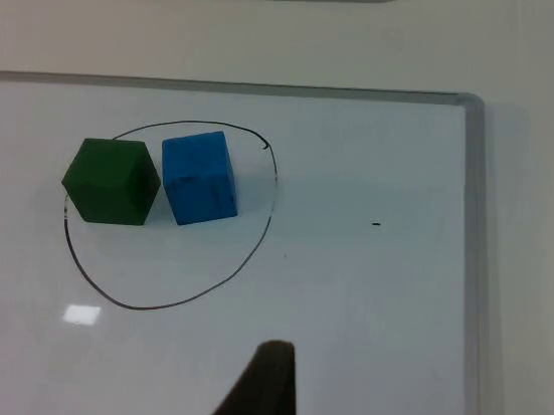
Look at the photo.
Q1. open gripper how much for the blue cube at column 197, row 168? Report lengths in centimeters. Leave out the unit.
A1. 5.2

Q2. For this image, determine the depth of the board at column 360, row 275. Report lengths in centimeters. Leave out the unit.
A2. 45.9

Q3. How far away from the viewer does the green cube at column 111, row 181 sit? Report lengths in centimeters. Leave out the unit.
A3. 46.5

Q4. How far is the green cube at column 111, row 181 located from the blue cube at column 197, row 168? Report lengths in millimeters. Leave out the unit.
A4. 65

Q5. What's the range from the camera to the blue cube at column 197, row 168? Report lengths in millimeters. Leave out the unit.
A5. 466

